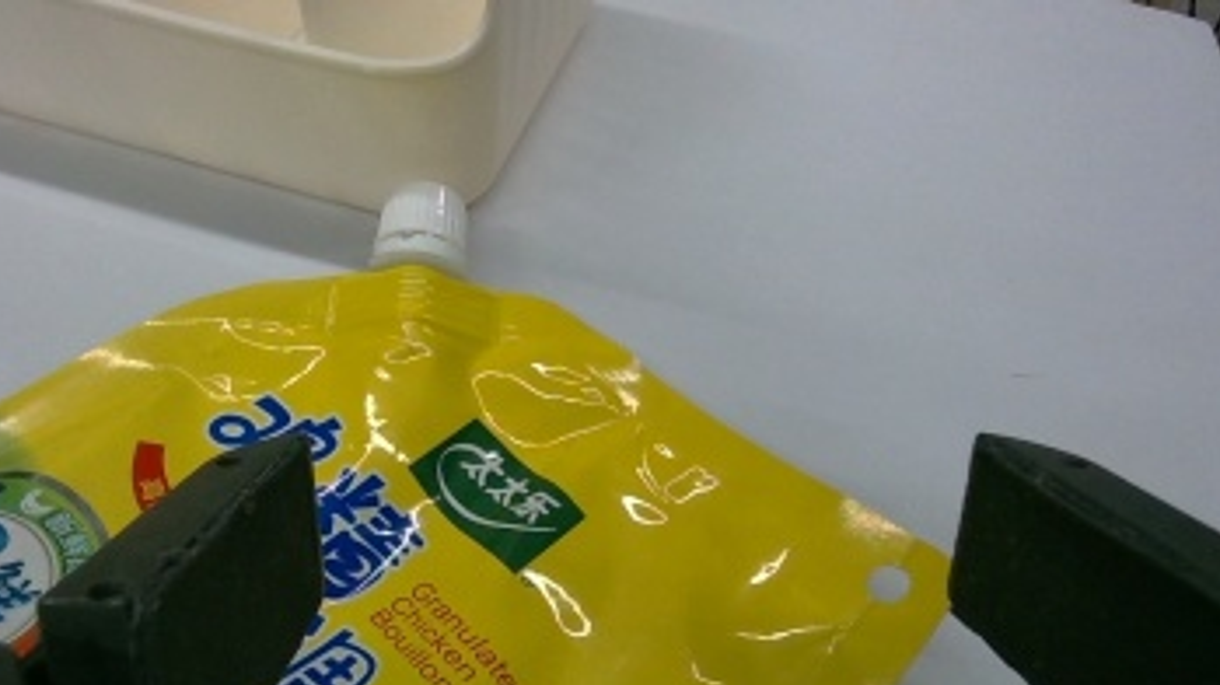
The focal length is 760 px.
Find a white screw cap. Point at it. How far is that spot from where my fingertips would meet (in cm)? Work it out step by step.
Where the fingertips would meet: at (632, 462), depth ≈ 11.2 cm
White screw cap: at (421, 225), depth ≈ 16.5 cm
Forward = object depth - fingertip depth = 16.5 - 11.2 = 5.3 cm
Right of the fingertips ≈ -4.2 cm
Down from the fingertips ≈ -4.9 cm
Straight-line distance = √(forward² + right² + down²) = √(5.3² + (-4.2)² + (-4.9)²) = 8.4 cm
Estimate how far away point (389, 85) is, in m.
0.152
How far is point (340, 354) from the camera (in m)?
0.157
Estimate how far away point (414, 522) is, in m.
0.141
